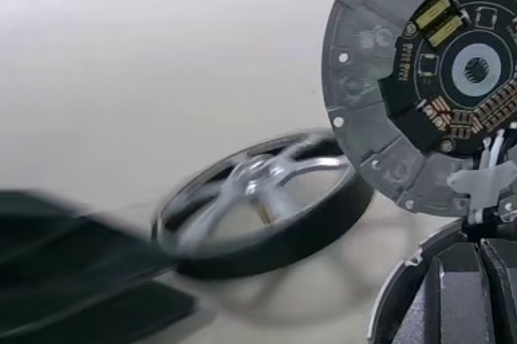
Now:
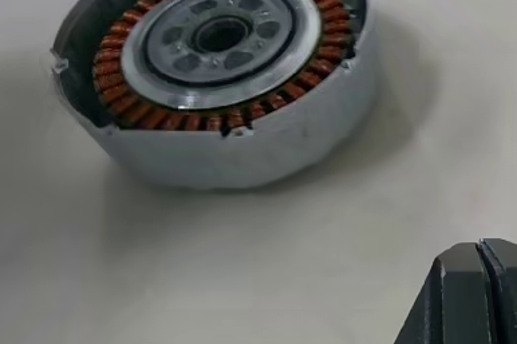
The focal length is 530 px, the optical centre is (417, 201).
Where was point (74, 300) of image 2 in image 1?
out of view
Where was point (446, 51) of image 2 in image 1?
out of view
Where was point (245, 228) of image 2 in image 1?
out of view
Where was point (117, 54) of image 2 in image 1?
hidden
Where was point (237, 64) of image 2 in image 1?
out of view
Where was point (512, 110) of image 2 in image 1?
out of view
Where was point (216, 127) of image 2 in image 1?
out of view
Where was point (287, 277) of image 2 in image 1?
out of view
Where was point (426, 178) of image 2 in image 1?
out of view
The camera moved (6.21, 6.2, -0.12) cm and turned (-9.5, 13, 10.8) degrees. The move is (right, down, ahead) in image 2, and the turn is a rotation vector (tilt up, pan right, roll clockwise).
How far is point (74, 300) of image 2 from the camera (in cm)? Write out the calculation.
Same point in image 1: out of view, so can't triangulate
Depth: about 14.0 cm
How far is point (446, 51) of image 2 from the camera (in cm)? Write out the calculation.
Same point in image 1: out of view, so can't triangulate
Depth: about 18.6 cm
